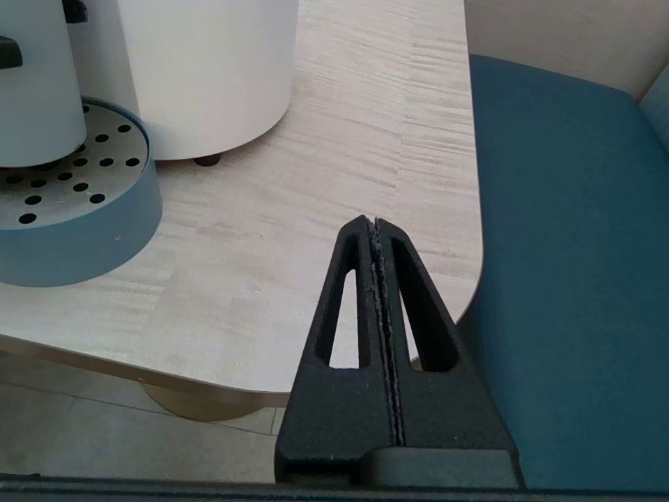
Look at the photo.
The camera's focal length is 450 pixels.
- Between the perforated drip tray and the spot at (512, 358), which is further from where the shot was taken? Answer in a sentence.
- My answer is the spot at (512, 358).
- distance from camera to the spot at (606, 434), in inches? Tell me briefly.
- 22.5 inches from the camera.
